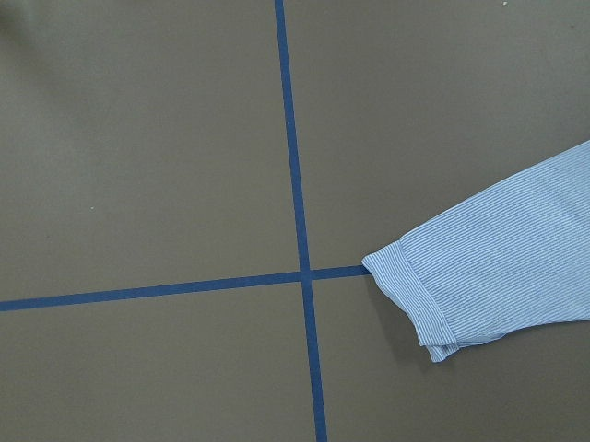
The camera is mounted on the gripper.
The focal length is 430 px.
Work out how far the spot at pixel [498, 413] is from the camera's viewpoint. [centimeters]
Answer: 38.3
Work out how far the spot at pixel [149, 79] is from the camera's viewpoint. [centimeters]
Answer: 48.1
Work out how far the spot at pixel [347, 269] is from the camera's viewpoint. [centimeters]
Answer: 42.1
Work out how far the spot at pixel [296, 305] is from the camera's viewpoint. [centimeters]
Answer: 41.6
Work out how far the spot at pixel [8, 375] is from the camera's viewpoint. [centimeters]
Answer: 42.0
